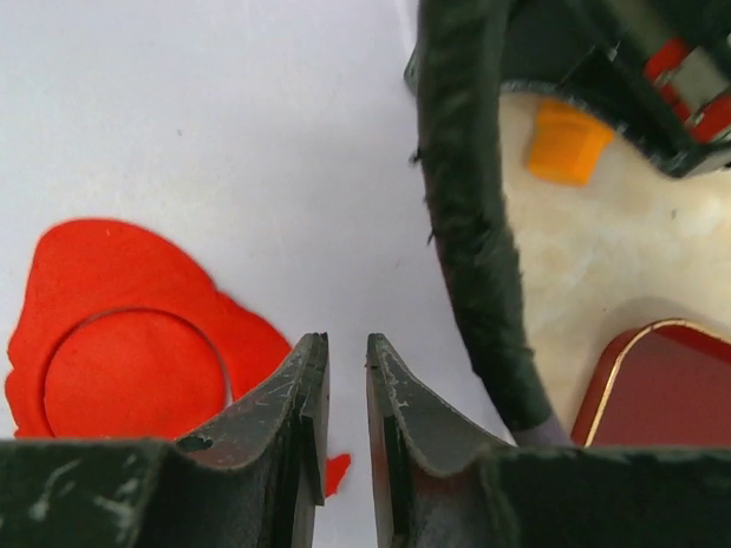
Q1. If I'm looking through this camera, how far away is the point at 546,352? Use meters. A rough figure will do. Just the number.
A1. 0.23

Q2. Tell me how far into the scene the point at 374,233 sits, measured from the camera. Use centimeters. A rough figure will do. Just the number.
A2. 21

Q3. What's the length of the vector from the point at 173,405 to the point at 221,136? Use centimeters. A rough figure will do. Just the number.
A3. 10

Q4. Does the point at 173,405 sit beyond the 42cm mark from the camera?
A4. No.

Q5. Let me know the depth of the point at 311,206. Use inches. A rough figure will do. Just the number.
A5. 8

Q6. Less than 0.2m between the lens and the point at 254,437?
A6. Yes.

